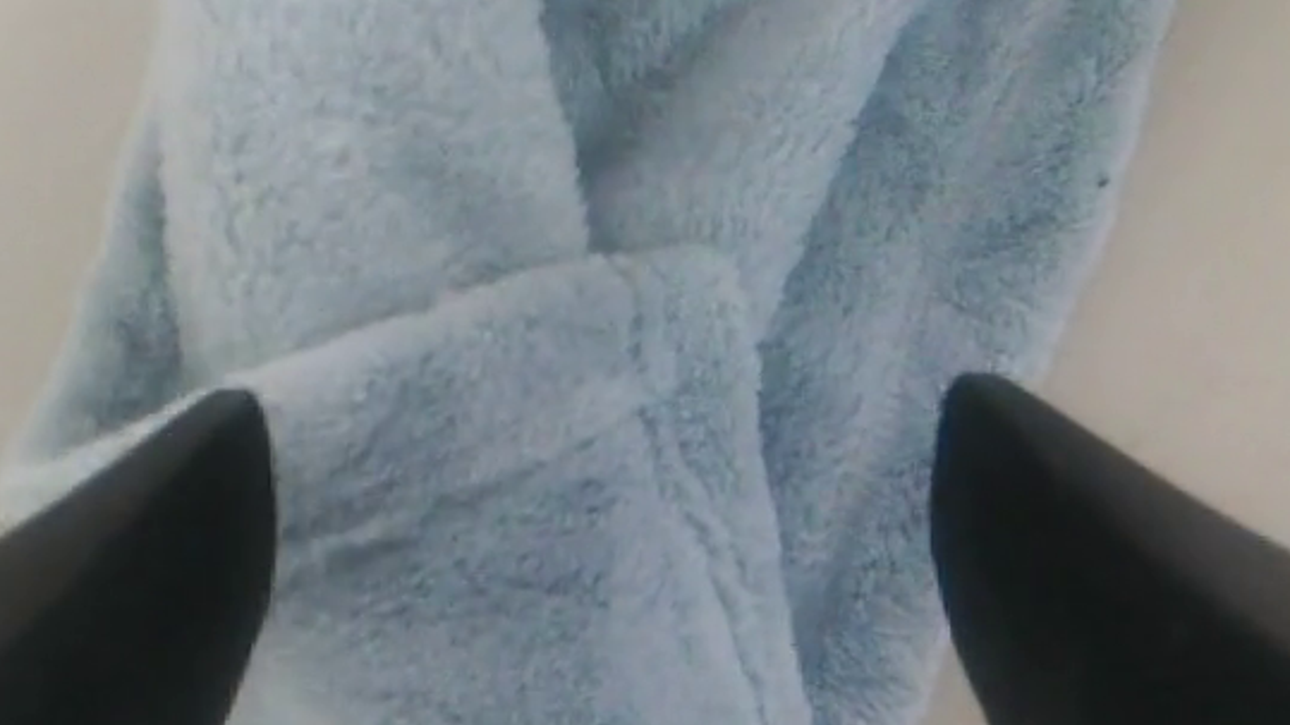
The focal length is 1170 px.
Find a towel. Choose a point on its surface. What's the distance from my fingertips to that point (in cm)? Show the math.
Where the fingertips would meet: at (619, 521), depth ≈ 12.0 cm
Towel: at (647, 87), depth ≈ 19.9 cm
Ahead = object depth - fingertip depth = 19.9 - 12.0 = 7.9 cm
Right of the fingertips ≈ 0.6 cm
Down from the fingertips ≈ -5.2 cm
Total distance = sqrt(ahead^2 + right^2 + down^2) = sqrt(7.9^2 + 0.6^2 + (-5.2)^2) = 9.5 cm
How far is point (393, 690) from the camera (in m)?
0.13
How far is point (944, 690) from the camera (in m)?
0.18
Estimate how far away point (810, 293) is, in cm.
19.2
